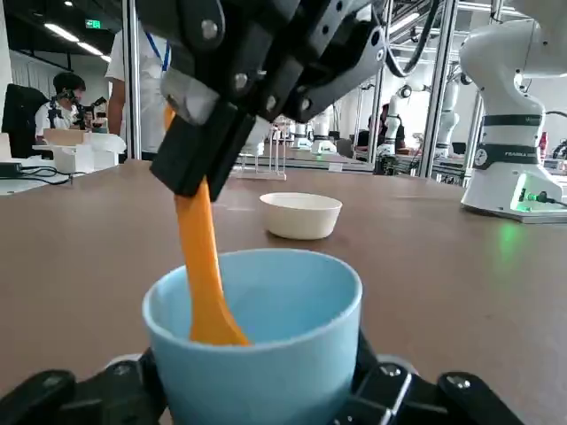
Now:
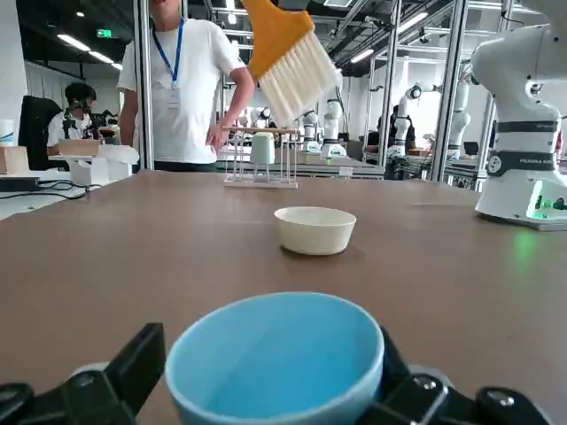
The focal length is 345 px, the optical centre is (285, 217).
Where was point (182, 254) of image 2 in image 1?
[165, 236]
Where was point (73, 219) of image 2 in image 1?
[55, 202]
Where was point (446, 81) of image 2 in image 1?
[436, 80]
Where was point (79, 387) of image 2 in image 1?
on the gripper
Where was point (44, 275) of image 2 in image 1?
[20, 253]
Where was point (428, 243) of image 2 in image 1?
[413, 232]
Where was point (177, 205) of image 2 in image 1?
[163, 193]
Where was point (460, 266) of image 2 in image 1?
[444, 252]
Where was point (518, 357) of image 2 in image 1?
[497, 333]
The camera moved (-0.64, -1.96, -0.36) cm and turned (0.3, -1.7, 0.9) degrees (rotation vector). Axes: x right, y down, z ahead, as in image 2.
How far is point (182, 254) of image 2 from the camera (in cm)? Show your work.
Match in image 1: (165, 236)
Lens distortion: small
Without the rotation = (165, 236) rotated by (-0.3, 1.7, -0.9) degrees = (177, 239)
Shift in y = 239 - 254 = -15 px
Pixels from centre = 239 - 217 = 22 px
Depth = (focal length * move down - pixels from centre * move ahead) / shift = (345 * (-1.96) - 22 * (-0.36)) / (-15) = (-676.2 - (-7.92)) / (-15) = -668.28 / (-15) = 44.6 cm
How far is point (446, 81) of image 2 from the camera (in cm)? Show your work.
Match in image 1: (436, 80)
Lens distortion: small
Without the rotation = (436, 80) rotated by (-0.3, 1.7, -0.9) degrees = (446, 78)
Shift in y = 78 - 81 = -3 px, too small to triangulate
Depth ~ 144.6 cm
